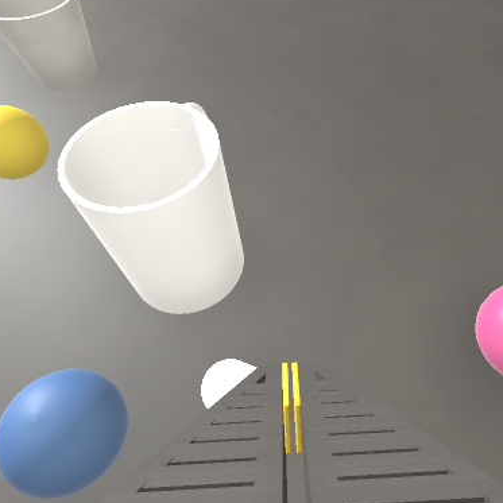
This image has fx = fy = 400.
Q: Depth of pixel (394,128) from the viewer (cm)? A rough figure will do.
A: Approximately 36 cm.
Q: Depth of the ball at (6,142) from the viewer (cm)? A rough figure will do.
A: Approximately 29 cm.
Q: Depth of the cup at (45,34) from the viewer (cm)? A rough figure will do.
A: Approximately 35 cm.
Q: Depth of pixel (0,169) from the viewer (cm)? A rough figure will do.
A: Approximately 30 cm.
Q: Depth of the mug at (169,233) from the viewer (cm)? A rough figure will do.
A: Approximately 19 cm.
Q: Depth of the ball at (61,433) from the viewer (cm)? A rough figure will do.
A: Approximately 17 cm.
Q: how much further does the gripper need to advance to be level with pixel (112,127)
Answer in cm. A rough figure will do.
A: Approximately 15 cm.
